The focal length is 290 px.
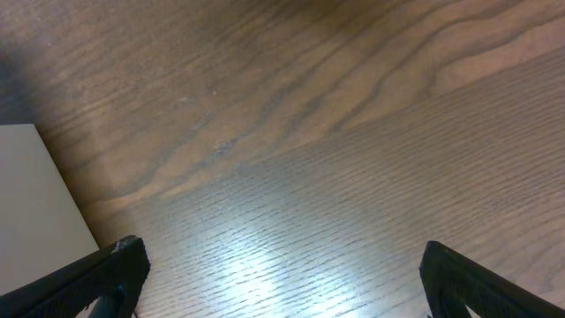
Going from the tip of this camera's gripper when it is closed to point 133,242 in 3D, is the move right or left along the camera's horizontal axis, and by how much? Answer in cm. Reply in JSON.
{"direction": "left", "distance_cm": 4.5}

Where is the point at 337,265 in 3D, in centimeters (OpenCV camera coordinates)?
(4.7, 8.7, 23.2)

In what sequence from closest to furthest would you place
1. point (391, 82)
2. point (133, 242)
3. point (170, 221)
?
1. point (133, 242)
2. point (391, 82)
3. point (170, 221)

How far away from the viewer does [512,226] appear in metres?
0.219

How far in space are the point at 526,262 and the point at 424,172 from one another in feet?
0.366

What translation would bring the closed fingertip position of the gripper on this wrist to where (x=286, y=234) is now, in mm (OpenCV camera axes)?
(6, 27, 135)

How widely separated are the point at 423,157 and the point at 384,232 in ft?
0.214

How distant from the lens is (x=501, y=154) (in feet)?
0.690

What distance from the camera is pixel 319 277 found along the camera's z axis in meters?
0.235

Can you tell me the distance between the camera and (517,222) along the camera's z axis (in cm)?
21.8

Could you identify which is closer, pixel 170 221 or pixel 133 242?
pixel 133 242

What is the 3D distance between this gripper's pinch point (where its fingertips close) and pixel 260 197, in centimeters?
13.2

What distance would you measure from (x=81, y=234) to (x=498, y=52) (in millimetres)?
340

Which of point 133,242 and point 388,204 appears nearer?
point 133,242

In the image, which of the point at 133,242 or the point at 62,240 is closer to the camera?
the point at 133,242

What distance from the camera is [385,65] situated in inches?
8.04

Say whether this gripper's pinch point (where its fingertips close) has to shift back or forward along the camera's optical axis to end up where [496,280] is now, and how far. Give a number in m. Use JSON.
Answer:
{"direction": "back", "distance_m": 0.028}

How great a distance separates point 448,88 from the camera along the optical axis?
204 mm

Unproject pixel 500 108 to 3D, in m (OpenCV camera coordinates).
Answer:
(0.160, -0.036, 0.205)

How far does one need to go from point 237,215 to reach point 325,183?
0.244ft

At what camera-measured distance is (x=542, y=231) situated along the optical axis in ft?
0.718

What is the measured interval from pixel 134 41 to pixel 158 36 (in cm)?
1.9

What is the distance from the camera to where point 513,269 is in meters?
0.225

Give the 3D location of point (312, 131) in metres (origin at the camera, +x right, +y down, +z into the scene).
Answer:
(0.024, -0.020, 0.215)

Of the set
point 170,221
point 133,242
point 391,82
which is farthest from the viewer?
point 170,221

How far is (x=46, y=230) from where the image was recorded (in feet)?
0.659

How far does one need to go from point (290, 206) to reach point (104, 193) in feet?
0.498
